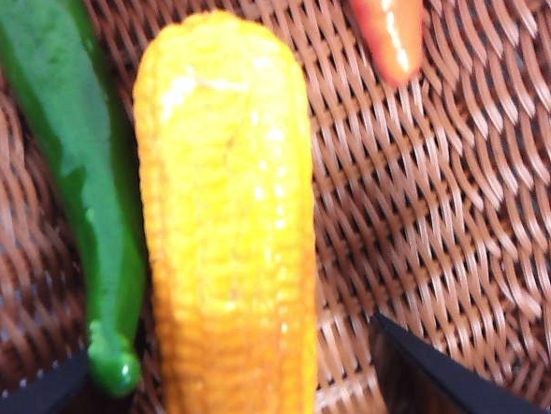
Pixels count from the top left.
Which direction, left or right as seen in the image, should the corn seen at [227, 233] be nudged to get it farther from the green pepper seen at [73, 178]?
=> Right
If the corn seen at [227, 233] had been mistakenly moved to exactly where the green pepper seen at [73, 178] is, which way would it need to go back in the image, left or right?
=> Right
